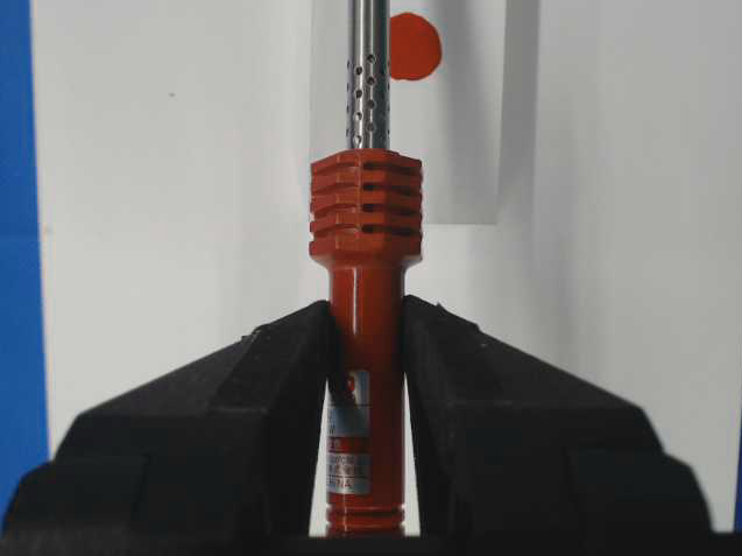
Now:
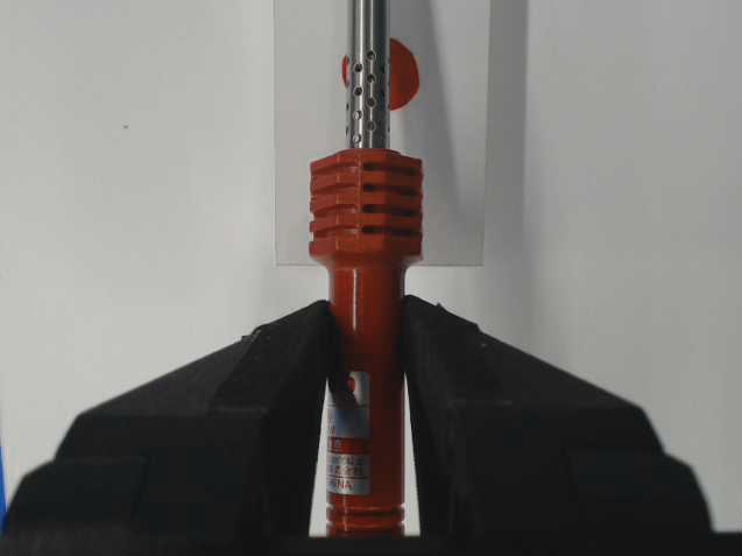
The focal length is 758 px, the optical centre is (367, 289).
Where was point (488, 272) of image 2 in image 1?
[500, 236]
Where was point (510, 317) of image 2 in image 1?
[520, 279]
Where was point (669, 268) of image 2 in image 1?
[669, 236]
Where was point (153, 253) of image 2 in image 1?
[188, 212]
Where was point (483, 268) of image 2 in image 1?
[496, 233]
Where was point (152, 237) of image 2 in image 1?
[187, 196]
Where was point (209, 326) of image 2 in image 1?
[238, 282]
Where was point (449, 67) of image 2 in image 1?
[468, 41]
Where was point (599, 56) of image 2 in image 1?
[607, 37]
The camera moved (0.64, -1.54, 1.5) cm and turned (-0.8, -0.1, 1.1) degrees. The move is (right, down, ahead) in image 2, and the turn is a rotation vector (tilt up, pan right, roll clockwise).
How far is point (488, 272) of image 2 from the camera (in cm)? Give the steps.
Match in image 1: (500, 236)
Lens distortion: small
Corrected for the turn = (500, 236) rotated by (0.8, 0.1, -1.1) degrees = (500, 223)
Shift in y = 223 − 272 = -49 px
Pixels from centre = 223 − 289 = -66 px
Depth = (focal length × move down − pixels from centre × move ahead) ÷ shift = (758 × (-1.54) − (-66) × 1.5) ÷ (-49) = (-1167.32 − (-99)) ÷ (-49) = -1068.32 ÷ (-49) = 21.8 cm
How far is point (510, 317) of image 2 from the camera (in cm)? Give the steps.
Match in image 1: (520, 279)
Lens distortion: small
Corrected for the turn = (520, 279) rotated by (0.8, 0.1, -1.1) degrees = (521, 265)
Shift in y = 265 − 317 = -52 px
Pixels from centre = 265 − 289 = -24 px
Depth = (focal length × move down − pixels from centre × move ahead) ÷ shift = (758 × (-1.54) − (-24) × 1.5) ÷ (-52) = (-1167.32 − (-36)) ÷ (-52) = -1131.32 ÷ (-52) = 21.8 cm
